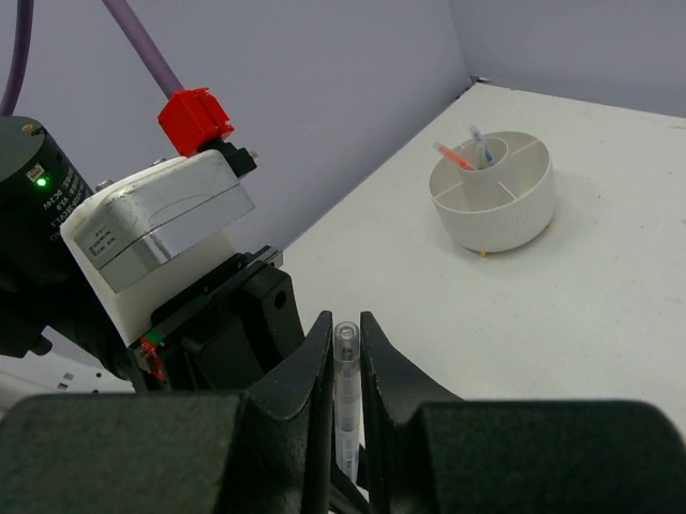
* **the spot at pixel (565,285) depth from viewpoint:** 48.0cm
* **the spot at pixel (220,300) distance from viewpoint:** 15.6cm
* **farther from camera (the spot at pixel (254,64) vs the spot at pixel (190,112)):** the spot at pixel (254,64)
* **the spot at pixel (391,199) camera depth:** 71.7cm
